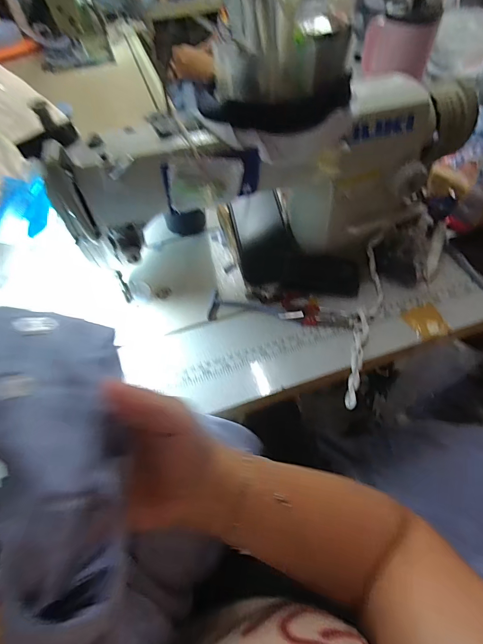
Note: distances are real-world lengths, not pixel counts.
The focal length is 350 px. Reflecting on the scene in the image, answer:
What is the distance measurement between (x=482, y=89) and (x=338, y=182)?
1755 millimetres

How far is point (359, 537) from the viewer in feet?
0.852

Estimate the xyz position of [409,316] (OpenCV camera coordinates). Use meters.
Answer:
(0.227, -0.008, 0.475)

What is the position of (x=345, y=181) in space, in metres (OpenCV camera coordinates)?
(0.123, -0.167, 0.416)

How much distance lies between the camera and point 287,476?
0.251m

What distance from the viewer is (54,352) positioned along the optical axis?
0.164 meters

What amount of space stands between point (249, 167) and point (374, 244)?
232 mm

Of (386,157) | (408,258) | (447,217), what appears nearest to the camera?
(386,157)

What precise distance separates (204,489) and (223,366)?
0.232 meters

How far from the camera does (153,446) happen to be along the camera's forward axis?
184 millimetres

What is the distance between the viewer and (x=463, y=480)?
523mm

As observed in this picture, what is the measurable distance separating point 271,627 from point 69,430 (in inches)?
7.85

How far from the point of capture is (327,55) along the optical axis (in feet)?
1.072

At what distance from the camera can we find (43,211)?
363mm

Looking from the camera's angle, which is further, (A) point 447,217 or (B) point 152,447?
(A) point 447,217

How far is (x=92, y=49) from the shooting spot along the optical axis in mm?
1105

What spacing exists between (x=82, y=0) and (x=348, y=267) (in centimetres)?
117.2

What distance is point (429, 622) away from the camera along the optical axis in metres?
0.203

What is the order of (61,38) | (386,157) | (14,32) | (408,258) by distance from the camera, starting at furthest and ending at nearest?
1. (14,32)
2. (61,38)
3. (408,258)
4. (386,157)

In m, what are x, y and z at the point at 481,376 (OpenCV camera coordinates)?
(0.767, 0.173, 1.130)

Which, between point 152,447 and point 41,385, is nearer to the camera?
point 41,385

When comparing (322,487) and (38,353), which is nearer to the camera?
(38,353)

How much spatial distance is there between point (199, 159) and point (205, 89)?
0.086 m
